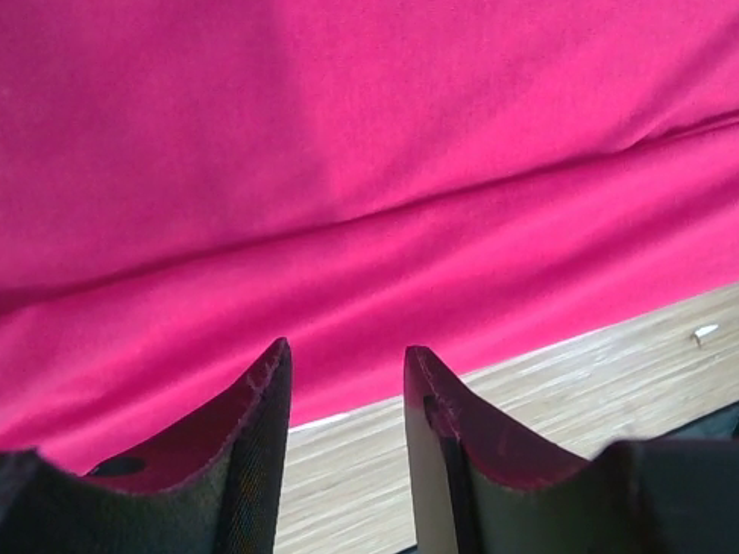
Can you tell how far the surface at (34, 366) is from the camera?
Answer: The depth is 16.4 centimetres.
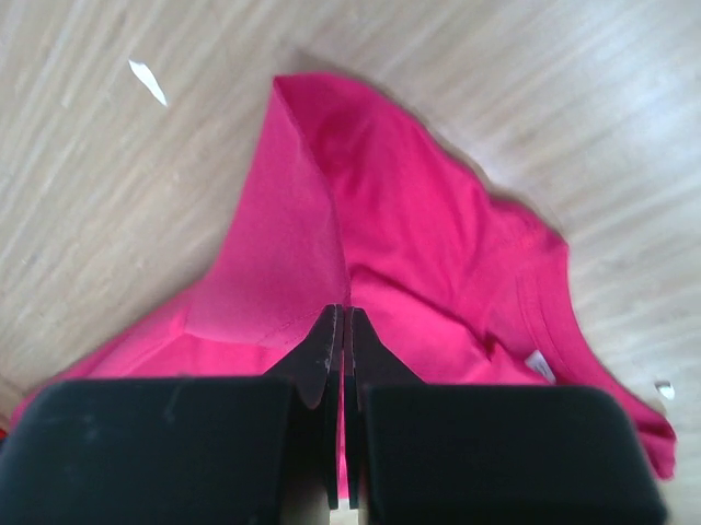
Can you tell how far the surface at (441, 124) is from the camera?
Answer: The depth is 22.6 centimetres.
